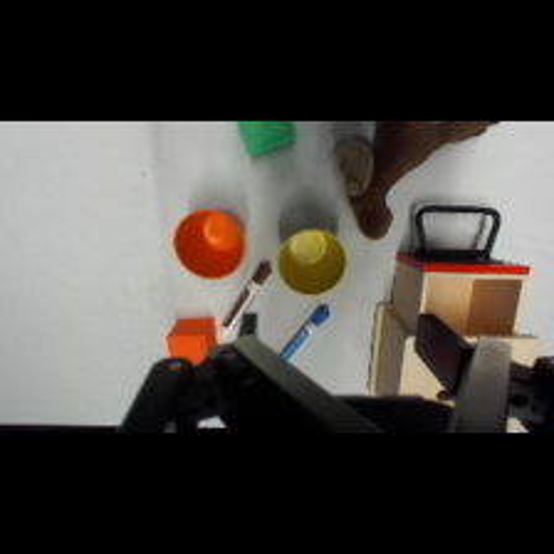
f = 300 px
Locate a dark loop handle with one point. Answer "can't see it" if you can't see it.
column 456, row 231
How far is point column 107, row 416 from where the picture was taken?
Roughly 0.530 m
